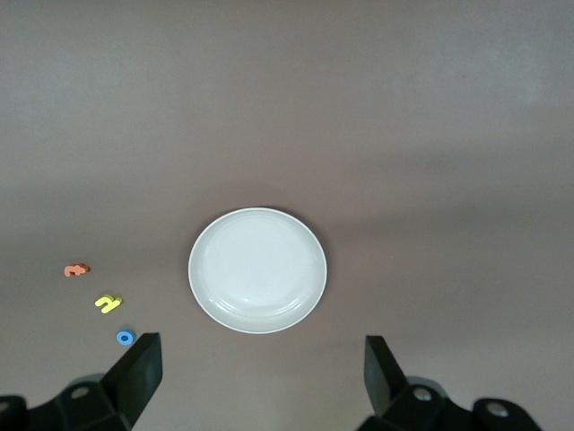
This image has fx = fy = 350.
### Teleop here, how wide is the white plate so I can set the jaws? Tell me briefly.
The white plate is roughly 196 mm across.

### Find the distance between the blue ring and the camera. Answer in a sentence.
From the viewpoint of this photo, the blue ring is 546 mm away.

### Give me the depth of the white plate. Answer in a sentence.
From the viewpoint of this photo, the white plate is 516 mm away.

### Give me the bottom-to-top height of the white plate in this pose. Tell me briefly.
As it sits, the white plate is 17 mm tall.

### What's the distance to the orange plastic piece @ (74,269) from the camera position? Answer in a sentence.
From the viewpoint of this photo, the orange plastic piece @ (74,269) is 506 mm away.

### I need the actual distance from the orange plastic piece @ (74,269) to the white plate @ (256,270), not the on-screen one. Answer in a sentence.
Taking depth into account, the orange plastic piece @ (74,269) and the white plate @ (256,270) are 266 mm apart.

